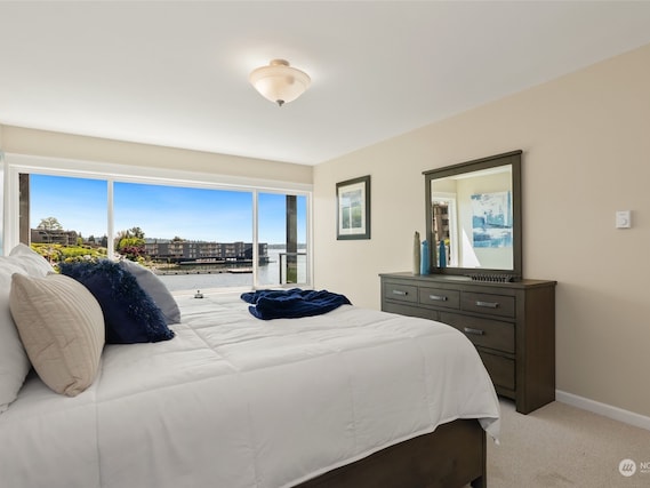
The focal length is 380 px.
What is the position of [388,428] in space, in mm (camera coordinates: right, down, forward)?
(251, 720, 1484)

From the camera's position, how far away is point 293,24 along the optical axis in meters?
2.21

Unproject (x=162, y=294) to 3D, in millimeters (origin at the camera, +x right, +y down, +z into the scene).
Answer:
(-884, 274, 2114)

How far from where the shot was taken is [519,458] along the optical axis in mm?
2073

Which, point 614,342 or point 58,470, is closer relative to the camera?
point 58,470

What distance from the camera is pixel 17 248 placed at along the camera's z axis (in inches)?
83.2

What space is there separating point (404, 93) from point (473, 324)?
1.97m

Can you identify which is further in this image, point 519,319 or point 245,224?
point 245,224

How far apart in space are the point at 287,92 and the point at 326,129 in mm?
1485

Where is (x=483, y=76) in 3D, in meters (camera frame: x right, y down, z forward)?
(1.20, -1.27, 2.83)

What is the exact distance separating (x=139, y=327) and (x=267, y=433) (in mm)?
783

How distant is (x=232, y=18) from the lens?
7.10 ft

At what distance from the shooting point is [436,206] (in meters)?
3.86

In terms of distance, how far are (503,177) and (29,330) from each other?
10.8ft

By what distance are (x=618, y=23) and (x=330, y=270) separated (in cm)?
413

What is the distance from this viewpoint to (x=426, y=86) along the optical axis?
3.02 meters

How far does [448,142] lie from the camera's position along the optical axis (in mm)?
3748

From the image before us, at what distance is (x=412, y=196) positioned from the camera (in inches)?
165

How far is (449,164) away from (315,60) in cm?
178

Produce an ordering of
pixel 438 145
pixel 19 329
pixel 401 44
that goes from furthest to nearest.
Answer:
pixel 438 145 > pixel 401 44 > pixel 19 329

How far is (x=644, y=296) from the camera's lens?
7.92 feet

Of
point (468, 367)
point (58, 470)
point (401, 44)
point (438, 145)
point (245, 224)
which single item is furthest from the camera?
point (245, 224)

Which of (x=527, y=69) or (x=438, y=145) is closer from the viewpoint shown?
(x=527, y=69)
